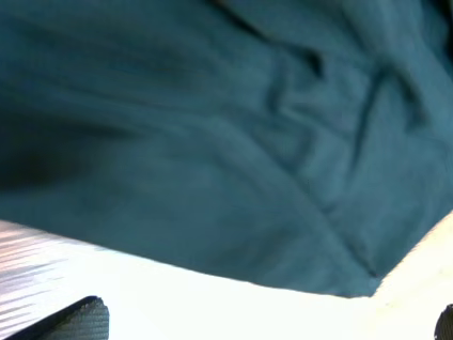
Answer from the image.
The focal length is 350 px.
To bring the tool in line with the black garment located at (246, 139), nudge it left.
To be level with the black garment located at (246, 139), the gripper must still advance 9.7 centimeters.
